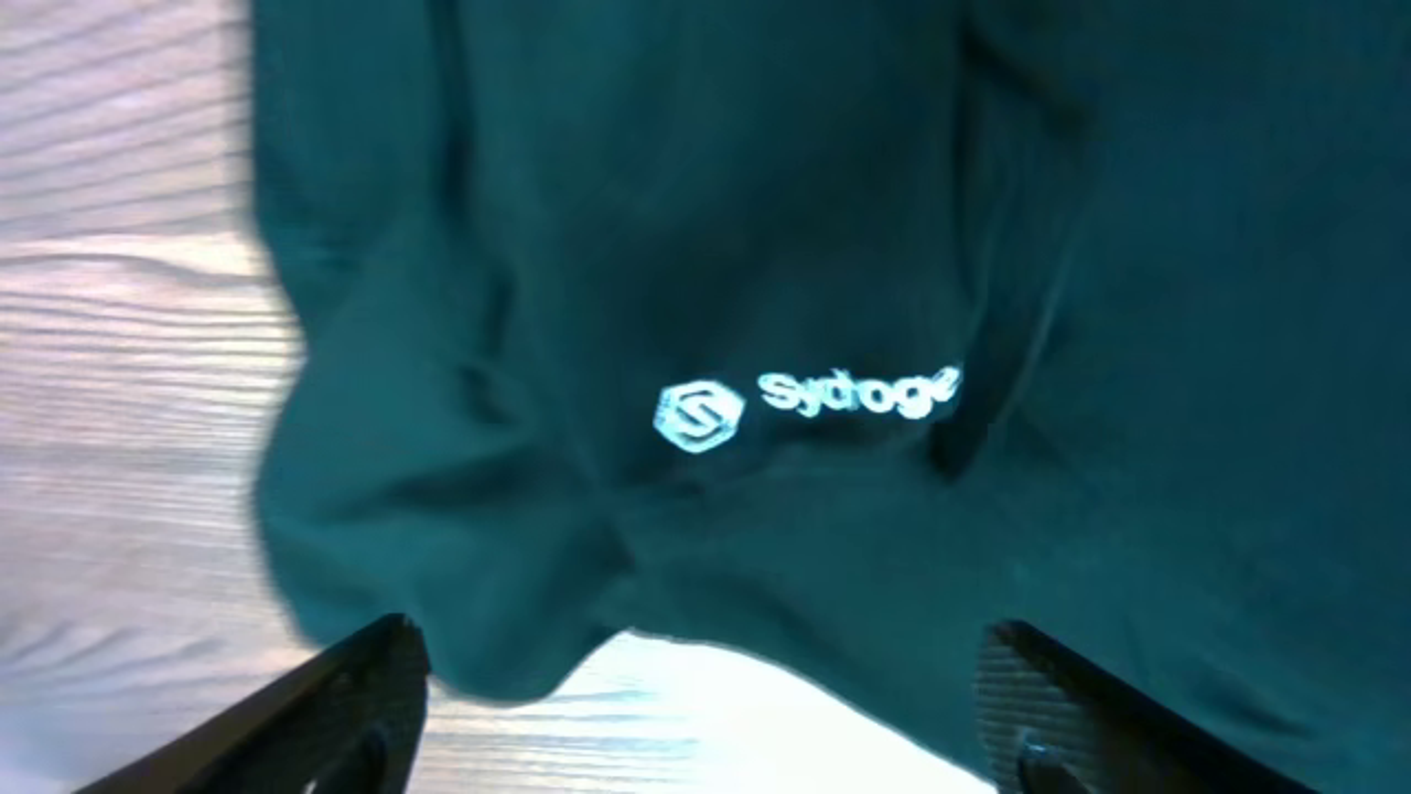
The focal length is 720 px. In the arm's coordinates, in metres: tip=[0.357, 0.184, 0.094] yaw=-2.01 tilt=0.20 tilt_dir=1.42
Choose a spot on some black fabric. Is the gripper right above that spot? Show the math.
Black fabric: pixel (609, 201)
Spot straight below the gripper: (770, 368)
Error right in the picture ~ -0.039 m
Error up in the picture ~ 0.038 m
Picture right, in the arm's axes = (cos(yaw), sin(yaw)) = (cos(-2.01), sin(-2.01)) = (-0.425, -0.905)
Picture up, in the arm's axes = (-sin(yaw), cos(yaw)) = (0.905, -0.425)
Move = error right * picture right + error up * picture up = -0.039 * (-0.425, -0.905) + 0.038 * (0.905, -0.425) = (0.051, 0.019) m
New position = tip + move = (0.357, 0.184) + (0.051, 0.019) = (0.408, 0.203) m
Length of the move = sqrt(0.051**2 + 0.019**2) = 0.054 m
Lined up (within 0.02 m)? 0.054 >= 0.02, so no
